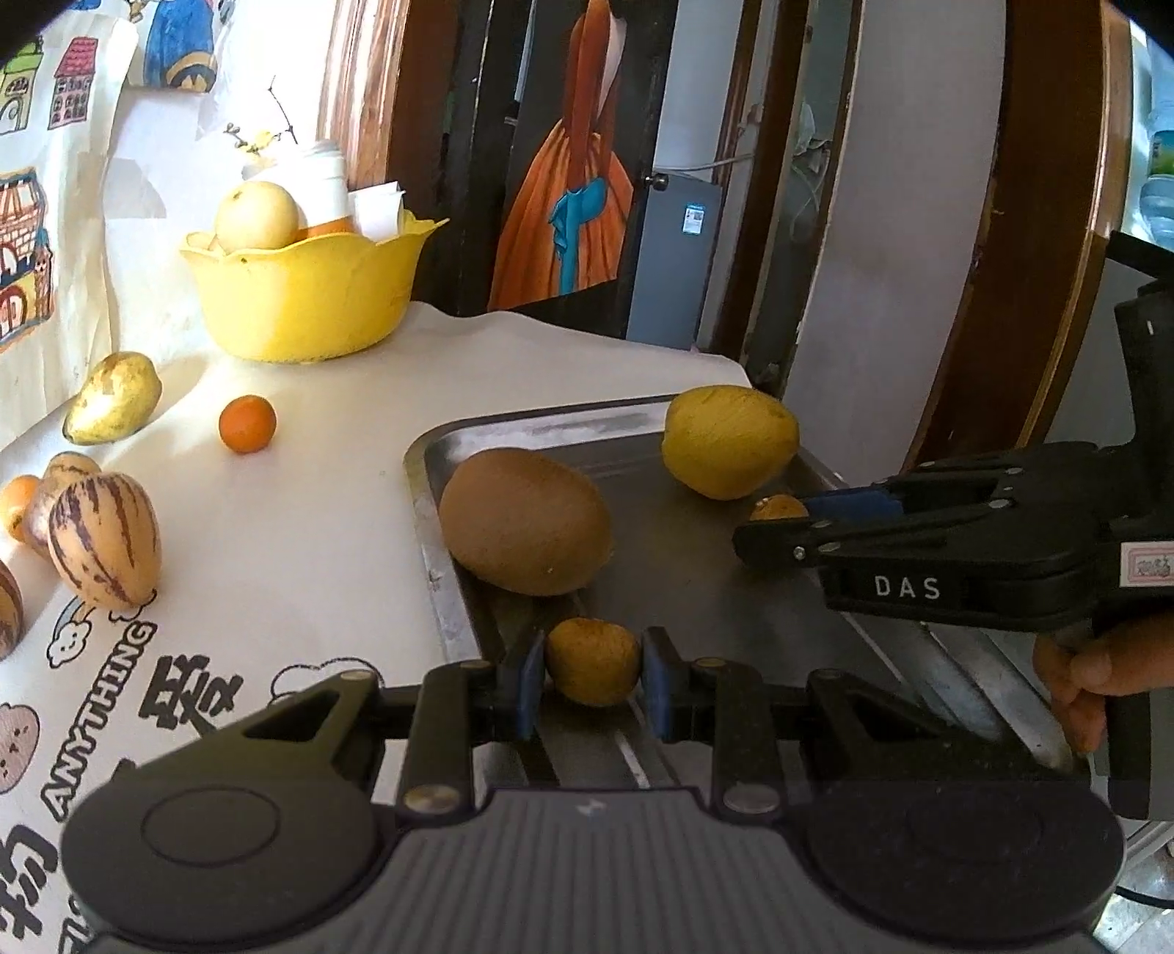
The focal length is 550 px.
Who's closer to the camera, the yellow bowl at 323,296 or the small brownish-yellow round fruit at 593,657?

The small brownish-yellow round fruit.

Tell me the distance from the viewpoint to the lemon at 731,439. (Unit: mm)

234 mm.

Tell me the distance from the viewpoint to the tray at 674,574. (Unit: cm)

21.8 cm.

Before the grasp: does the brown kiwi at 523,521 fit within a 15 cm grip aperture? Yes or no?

Yes.

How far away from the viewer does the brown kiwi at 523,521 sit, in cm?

17.8 cm.

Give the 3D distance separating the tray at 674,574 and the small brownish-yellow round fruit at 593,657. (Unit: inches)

3.2 in.

